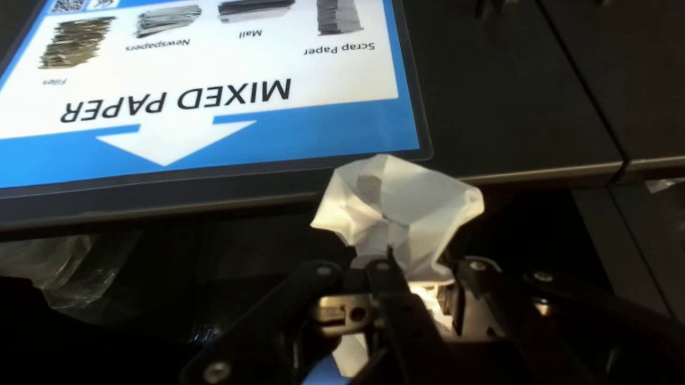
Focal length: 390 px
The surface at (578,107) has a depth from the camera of 0.22 metres.
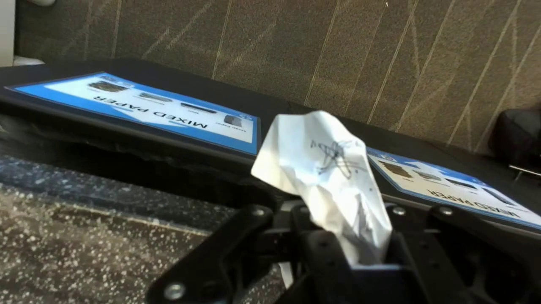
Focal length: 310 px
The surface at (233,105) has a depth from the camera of 0.62 metres.
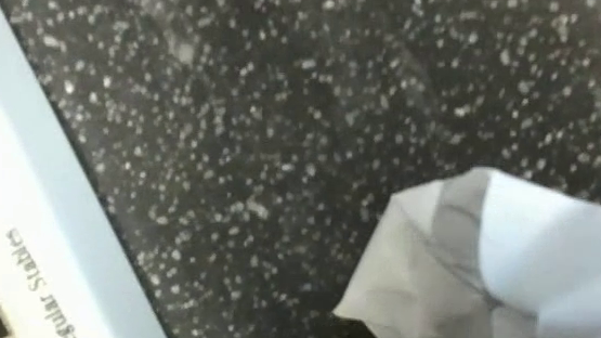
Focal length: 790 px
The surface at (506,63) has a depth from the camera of 0.17 metres.
